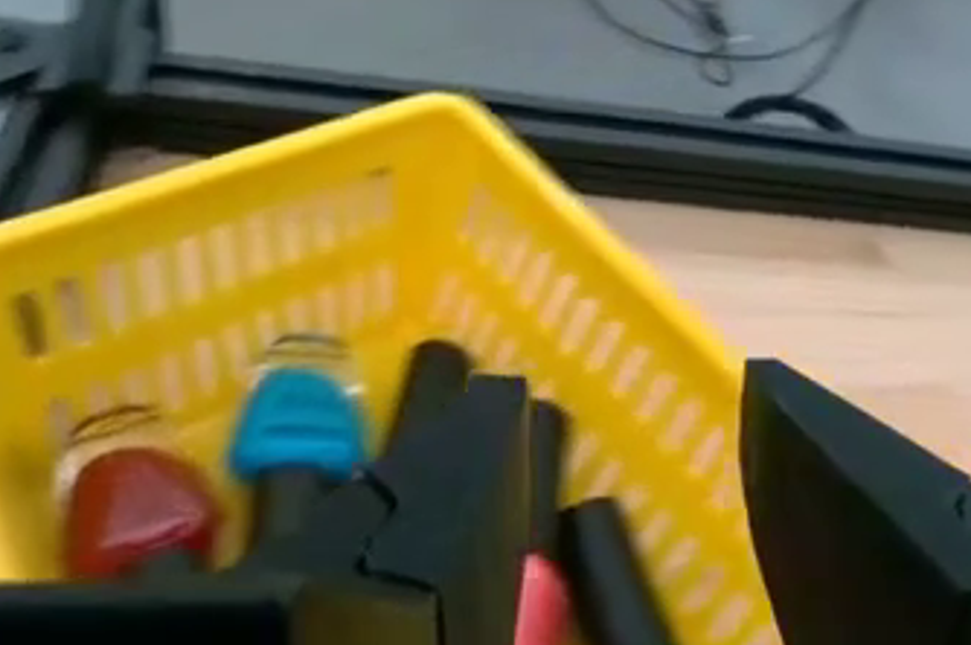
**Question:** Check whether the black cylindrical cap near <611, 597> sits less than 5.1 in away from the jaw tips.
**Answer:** yes

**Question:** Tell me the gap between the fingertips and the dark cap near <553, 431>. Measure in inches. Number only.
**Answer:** 3.1

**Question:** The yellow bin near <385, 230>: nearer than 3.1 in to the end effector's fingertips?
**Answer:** no

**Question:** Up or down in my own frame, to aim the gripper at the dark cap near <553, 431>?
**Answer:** down

